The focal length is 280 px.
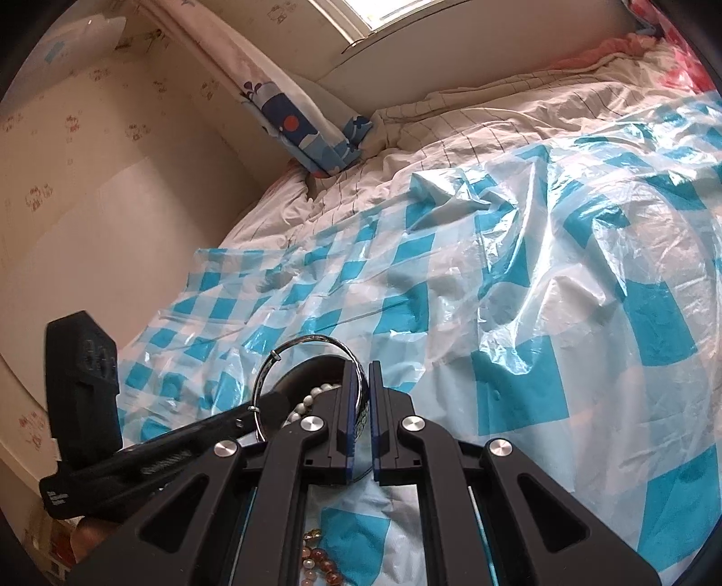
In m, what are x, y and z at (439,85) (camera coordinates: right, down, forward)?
(0.260, -0.735, 0.699)

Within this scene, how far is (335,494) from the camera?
16.9cm

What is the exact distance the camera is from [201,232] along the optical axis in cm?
93.3

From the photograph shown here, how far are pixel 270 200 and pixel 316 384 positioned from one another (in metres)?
0.73

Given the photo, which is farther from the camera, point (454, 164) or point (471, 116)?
point (471, 116)

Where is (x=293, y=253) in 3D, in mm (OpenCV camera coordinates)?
(-155, -111, 608)

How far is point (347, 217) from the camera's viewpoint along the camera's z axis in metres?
0.60

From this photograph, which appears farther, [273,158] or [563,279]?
[273,158]

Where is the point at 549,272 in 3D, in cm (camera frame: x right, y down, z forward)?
(14.5, -2.4, 18.0)

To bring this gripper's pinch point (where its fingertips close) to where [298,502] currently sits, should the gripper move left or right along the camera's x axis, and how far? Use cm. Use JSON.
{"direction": "left", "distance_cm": 1.6}

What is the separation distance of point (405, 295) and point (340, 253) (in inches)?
9.26

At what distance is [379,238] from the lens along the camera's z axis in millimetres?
436

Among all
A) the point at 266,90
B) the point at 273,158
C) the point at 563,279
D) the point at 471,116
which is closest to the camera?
the point at 563,279

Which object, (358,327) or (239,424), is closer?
(239,424)

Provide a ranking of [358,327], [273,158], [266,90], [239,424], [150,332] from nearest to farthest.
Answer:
[239,424] → [358,327] → [150,332] → [266,90] → [273,158]

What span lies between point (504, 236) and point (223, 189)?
3.868ft

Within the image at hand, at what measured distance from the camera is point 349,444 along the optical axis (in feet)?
0.25

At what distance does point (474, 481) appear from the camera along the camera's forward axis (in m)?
0.07

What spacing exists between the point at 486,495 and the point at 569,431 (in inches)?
3.44

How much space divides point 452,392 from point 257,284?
51.8 centimetres

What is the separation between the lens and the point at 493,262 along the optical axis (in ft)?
0.77

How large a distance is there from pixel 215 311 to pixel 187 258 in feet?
1.60

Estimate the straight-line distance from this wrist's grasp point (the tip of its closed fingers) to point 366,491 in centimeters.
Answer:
9.6

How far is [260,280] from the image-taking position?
58.6cm

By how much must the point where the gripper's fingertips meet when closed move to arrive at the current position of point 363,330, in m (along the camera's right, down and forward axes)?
(0.000, -0.008, 0.158)

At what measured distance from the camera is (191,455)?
93 millimetres

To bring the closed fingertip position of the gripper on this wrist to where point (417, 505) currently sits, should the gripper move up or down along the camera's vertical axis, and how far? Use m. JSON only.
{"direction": "down", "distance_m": 0.082}
